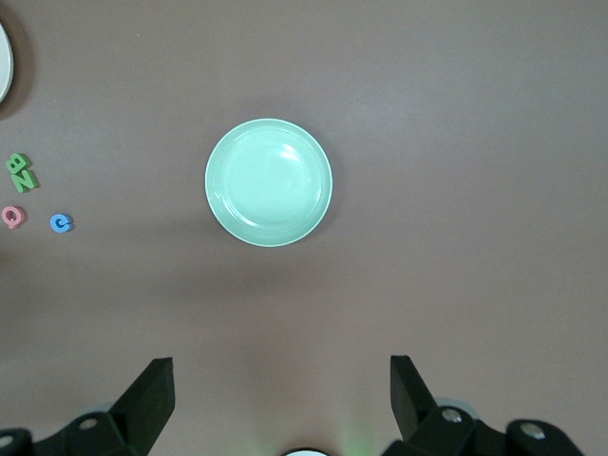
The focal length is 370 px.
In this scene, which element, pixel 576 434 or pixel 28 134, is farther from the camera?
pixel 576 434

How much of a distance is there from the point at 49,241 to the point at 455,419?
71.5cm

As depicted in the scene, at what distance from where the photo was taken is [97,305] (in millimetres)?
648

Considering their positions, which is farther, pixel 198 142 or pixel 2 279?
pixel 2 279

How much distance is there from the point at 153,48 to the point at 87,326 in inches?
19.25

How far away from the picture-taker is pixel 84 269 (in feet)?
2.085

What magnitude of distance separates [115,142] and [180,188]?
0.417ft

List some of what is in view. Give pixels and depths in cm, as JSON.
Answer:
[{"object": "mint plate", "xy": [268, 183], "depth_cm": 59.0}, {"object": "mid-table letters", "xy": [19, 171], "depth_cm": 59.7}]

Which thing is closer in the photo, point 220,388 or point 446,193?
point 446,193

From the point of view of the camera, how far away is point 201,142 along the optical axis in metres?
0.586

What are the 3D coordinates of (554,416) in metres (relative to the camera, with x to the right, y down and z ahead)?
(0.448, 0.338, 0.657)

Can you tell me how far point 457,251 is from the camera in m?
0.604

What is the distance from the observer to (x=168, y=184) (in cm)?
60.1

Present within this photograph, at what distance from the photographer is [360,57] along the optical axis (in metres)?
0.553

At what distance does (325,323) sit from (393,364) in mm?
512

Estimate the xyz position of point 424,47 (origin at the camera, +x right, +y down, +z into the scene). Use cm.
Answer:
(17.7, -27.3, 54.6)

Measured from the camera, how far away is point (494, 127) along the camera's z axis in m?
0.565

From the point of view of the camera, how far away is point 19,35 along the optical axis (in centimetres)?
56.5
